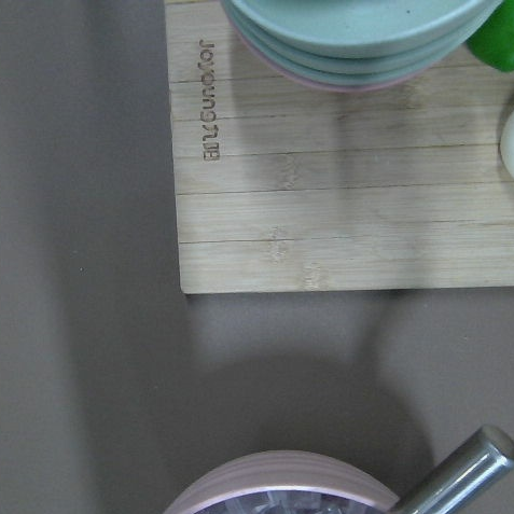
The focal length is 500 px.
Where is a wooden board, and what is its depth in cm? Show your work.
Position in the image: (381, 189)
Edges: (174, 146), (497, 146)
Size in the image = 497 - 174 = 323 px
True size ≈ 19.3 cm
Distance = focal length * true size / size in the image = 500 * 19.3 / 323 = 29.9 cm
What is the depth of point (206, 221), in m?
0.315
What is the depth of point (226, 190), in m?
0.310
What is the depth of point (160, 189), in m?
0.325
